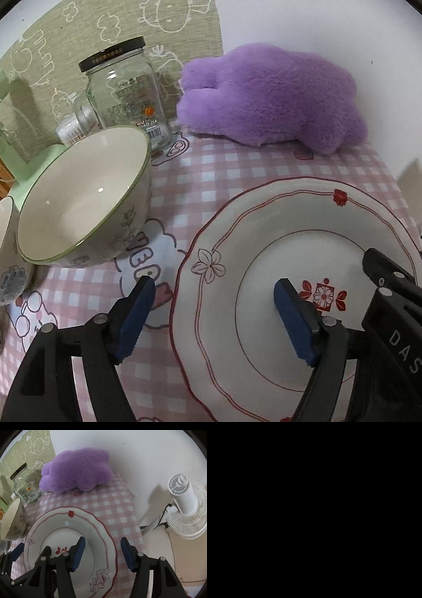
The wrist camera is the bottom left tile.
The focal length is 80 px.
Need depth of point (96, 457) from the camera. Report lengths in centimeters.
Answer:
15.0
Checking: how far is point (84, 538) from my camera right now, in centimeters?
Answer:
11.7
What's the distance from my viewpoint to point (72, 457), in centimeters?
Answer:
13.7
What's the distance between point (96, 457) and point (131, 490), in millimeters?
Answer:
254
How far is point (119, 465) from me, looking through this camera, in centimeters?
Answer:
24.1
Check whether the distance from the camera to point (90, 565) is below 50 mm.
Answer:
no
